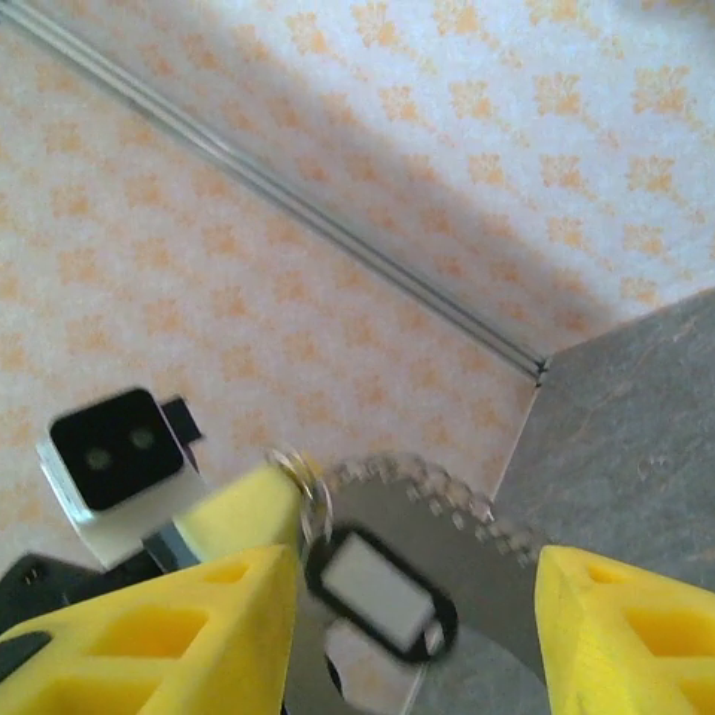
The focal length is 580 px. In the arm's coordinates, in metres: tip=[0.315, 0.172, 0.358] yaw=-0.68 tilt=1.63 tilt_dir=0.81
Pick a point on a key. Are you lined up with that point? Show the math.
Key: pixel (373, 589)
Where the gripper would land, going straight down: right of the image
Gap right in the image ≈ -0.058 m
Gap up in the image ≈ 0.064 m
Image right, in the arm's axes = (cos(yaw), sin(yaw)) = (cos(-0.68), sin(-0.68)) = (0.778, -0.629)
Image up, in the arm's axes = (-sin(yaw), cos(yaw)) = (0.629, 0.778)
Move = gap right × image right + gap up × image up = -0.058 × (0.778, -0.629) + 0.064 × (0.629, 0.778) = (-0.005, 0.086) m
Goal = tip + move = (0.315, 0.172) + (-0.005, 0.086) = (0.310, 0.258) m
Length of the move = √((-0.005)² + 0.086²) = 0.086 m
Lined up (within 0.02 m)? 0.086 ≥ 0.02, so no
